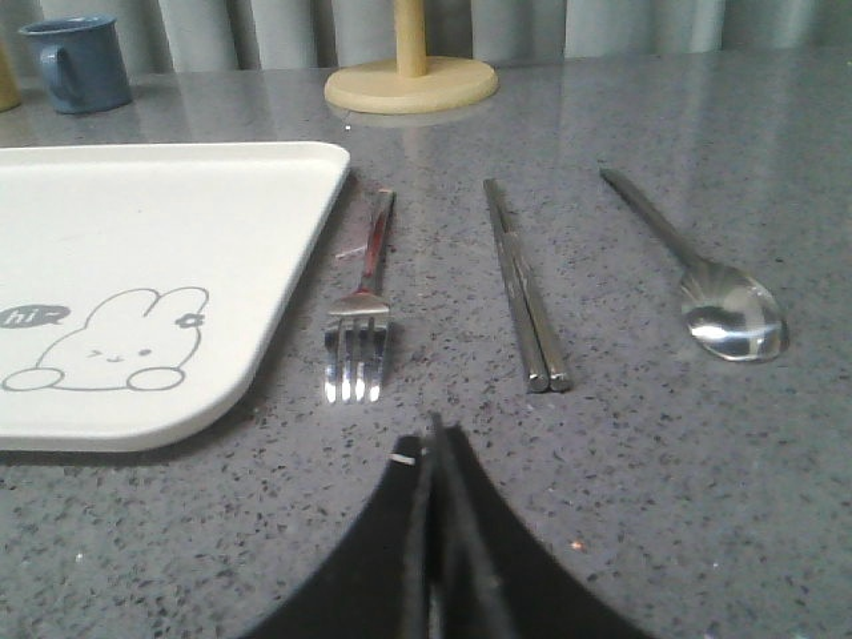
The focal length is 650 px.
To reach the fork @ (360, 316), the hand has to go left.
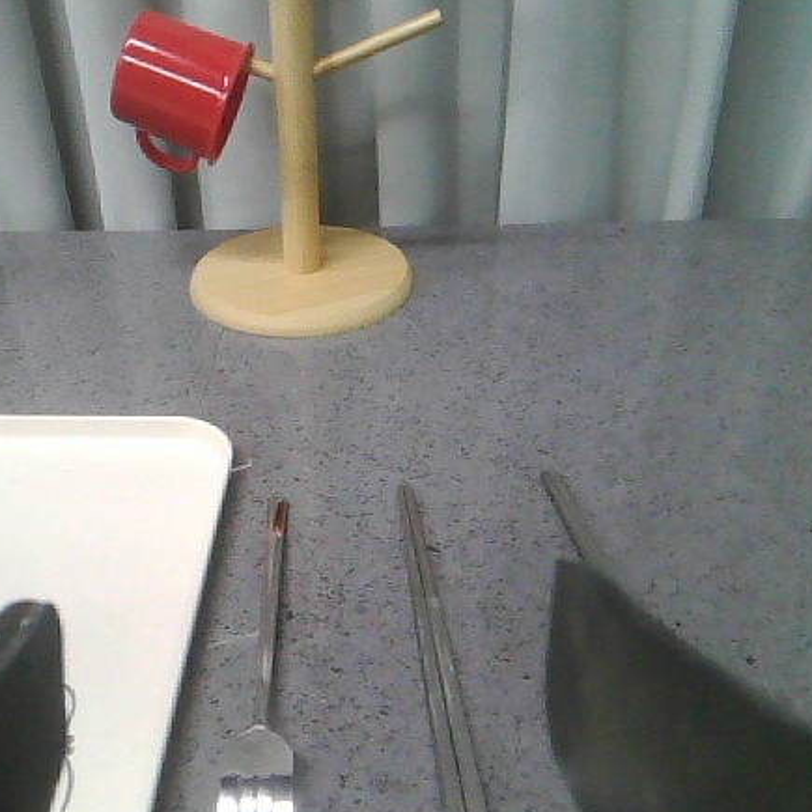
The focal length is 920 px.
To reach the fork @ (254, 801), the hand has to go left.
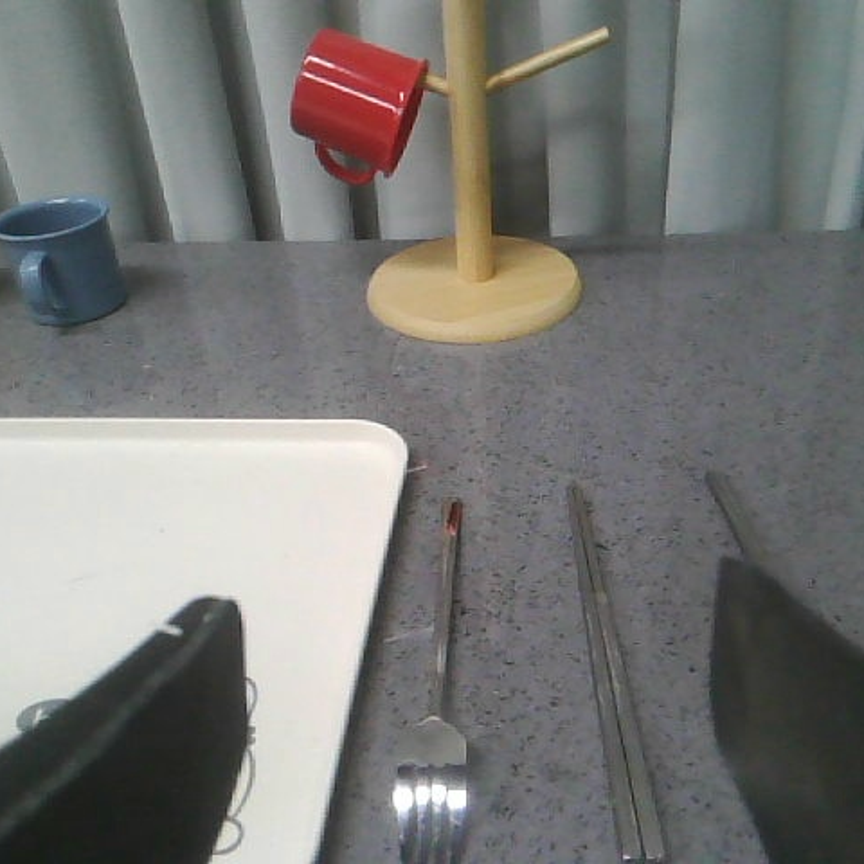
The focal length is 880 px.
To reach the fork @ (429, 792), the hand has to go left.
